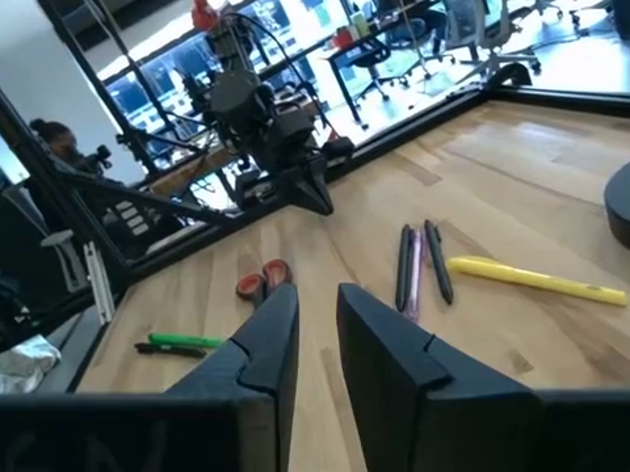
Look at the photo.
In this picture, how far from the camera is the surface at <488, 147>?
Options: 365mm | 589mm
Answer: 589mm
Is the surface at <280, 121> further away from the camera than the surface at <549, 426>?
Options: Yes | No
Answer: Yes
Depth of the surface at <386, 33> from the viewer?
Options: 31917mm | 15969mm | 7990mm | 3998mm
Answer: 3998mm
Distance of the surface at <332, 173> from the lens?
Options: 746mm | 1608mm | 346mm
Answer: 746mm
